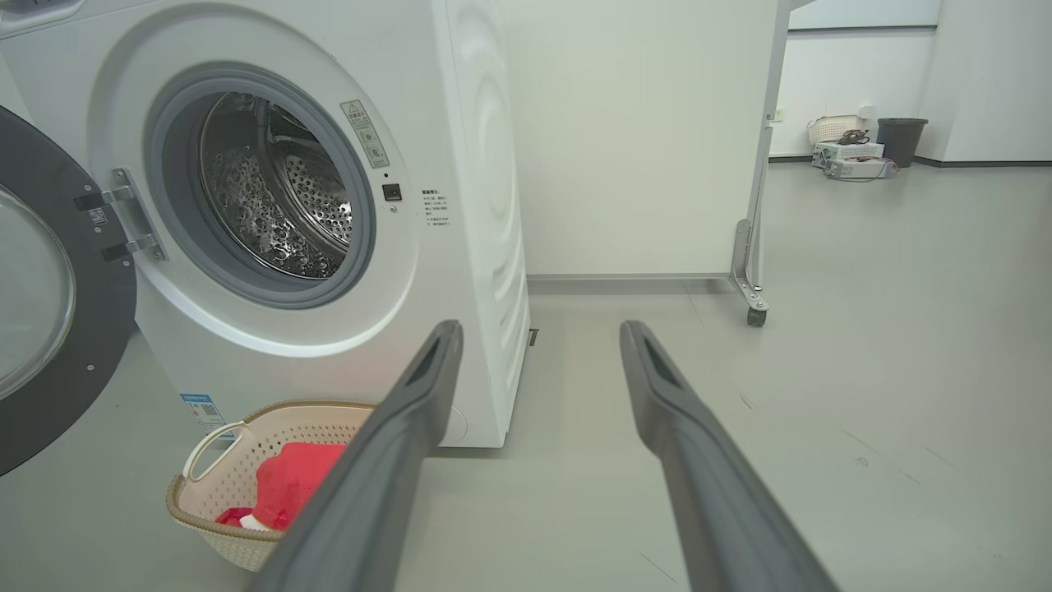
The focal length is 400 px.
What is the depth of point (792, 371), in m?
0.860
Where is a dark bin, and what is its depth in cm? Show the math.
Position in the image: (901, 141)
Opposite edges: (877, 141), (918, 143)
Apparent size = √((918 − 877)² + (143 − 141)²) = 41 px
Real size ≈ 27.8 cm
Distance from the camera = focal length × real size / apparent size = 400 × 27.8 / 41 = 271.2 cm
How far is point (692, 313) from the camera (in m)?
1.129
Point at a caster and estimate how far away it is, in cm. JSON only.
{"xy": [757, 317], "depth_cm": 101.4}
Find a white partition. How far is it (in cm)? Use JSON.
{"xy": [641, 139], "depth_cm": 100.0}
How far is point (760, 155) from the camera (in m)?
0.986
